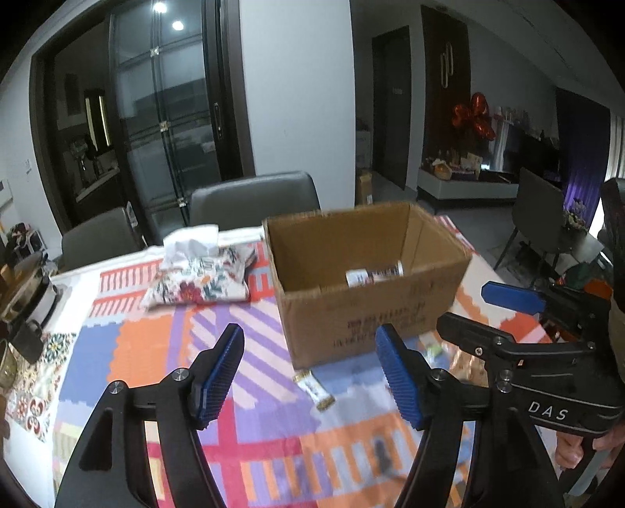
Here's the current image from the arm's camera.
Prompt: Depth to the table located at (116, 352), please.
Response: I'd estimate 31.5 cm.

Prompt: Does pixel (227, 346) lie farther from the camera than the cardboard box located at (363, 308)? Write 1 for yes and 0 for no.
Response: 0

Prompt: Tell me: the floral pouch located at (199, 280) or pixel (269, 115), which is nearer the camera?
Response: I'd say the floral pouch located at (199, 280).

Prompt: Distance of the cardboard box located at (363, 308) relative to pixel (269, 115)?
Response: Looks like 121.5 cm.

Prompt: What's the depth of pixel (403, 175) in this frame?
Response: 266.9 cm.

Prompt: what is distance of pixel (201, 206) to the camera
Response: Roughly 62.2 cm from the viewpoint.

